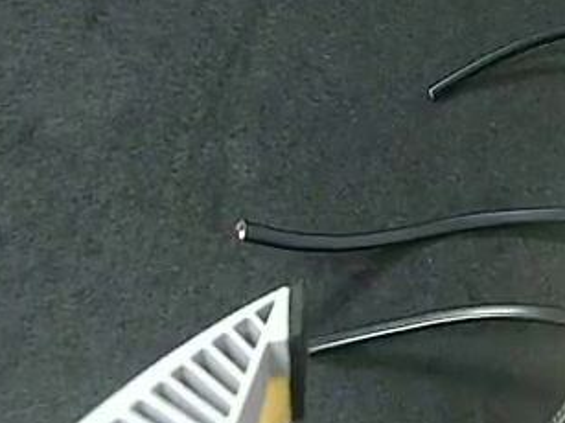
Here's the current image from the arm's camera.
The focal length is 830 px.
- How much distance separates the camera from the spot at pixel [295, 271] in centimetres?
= 24.5
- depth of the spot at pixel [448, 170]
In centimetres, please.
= 26.5
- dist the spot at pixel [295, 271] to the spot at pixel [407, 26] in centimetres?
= 10.5
